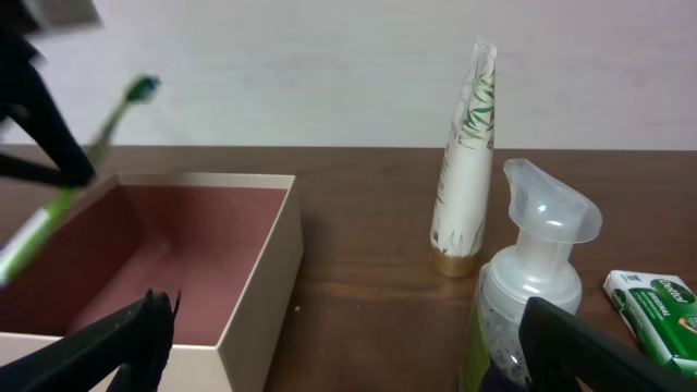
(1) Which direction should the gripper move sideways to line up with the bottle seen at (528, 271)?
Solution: right
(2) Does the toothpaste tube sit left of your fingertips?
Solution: no
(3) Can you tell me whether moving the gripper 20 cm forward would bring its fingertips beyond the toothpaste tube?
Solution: yes
